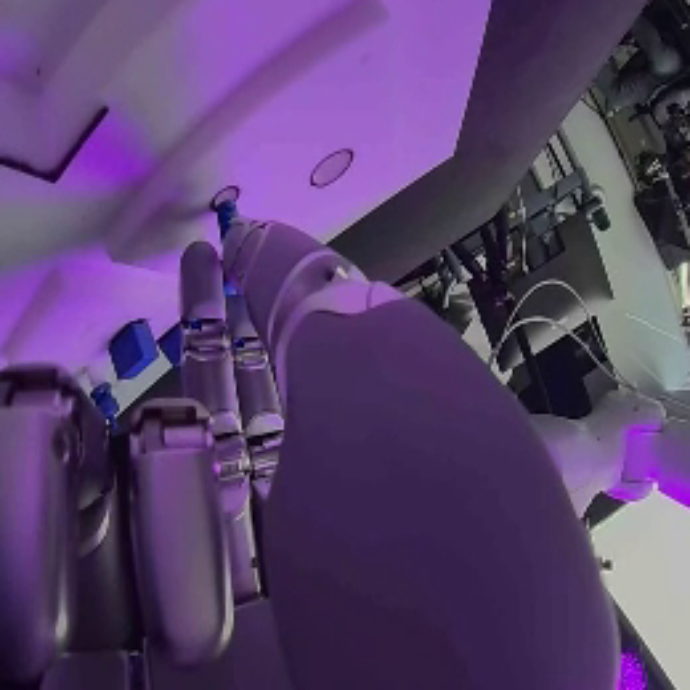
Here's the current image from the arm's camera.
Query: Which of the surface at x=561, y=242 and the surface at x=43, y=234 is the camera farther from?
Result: The surface at x=561, y=242.
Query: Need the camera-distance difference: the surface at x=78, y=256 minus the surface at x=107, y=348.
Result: Around -5.9 cm.
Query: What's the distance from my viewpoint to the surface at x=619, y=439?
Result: Around 37.4 cm.
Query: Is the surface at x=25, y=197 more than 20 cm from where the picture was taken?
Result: No.
